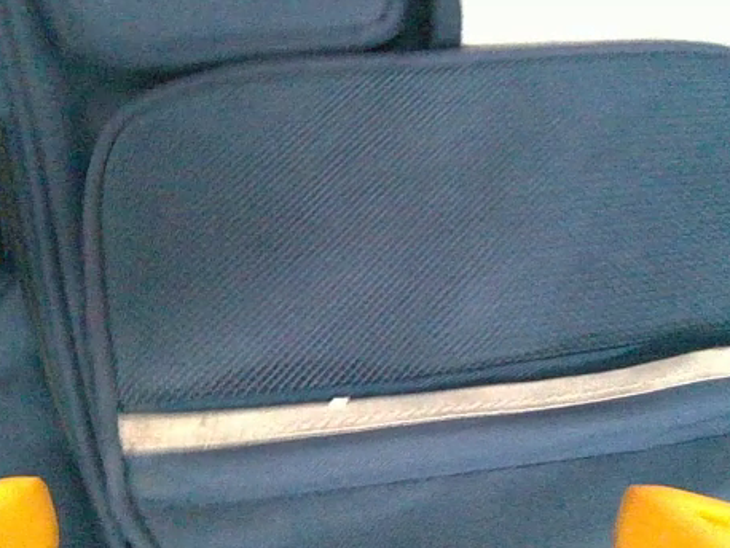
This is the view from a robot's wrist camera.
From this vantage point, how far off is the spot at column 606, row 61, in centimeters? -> 20.5
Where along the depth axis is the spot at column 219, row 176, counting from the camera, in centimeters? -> 17.2
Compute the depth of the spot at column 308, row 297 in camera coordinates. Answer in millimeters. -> 173
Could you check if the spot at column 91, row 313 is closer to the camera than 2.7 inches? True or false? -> false
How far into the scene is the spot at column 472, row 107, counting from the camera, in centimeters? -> 19.2
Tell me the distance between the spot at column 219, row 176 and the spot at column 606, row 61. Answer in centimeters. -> 12.8
